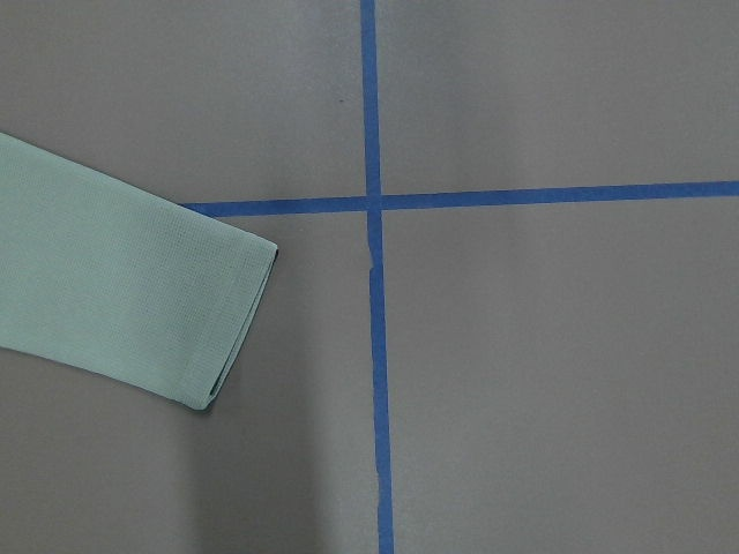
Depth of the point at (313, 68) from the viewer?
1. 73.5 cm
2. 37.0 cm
2. 37.0 cm
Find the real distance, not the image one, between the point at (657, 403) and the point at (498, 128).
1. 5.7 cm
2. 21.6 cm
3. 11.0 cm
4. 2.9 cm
2. 21.6 cm
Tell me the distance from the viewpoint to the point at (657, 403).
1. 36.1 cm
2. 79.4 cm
1. 36.1 cm
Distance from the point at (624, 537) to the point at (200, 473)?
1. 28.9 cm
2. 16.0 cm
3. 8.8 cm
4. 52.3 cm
1. 28.9 cm
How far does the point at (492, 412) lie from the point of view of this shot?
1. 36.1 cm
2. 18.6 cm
1. 36.1 cm
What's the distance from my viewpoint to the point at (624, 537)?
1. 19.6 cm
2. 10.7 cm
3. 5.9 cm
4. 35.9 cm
4. 35.9 cm
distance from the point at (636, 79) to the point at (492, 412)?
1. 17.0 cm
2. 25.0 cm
2. 25.0 cm
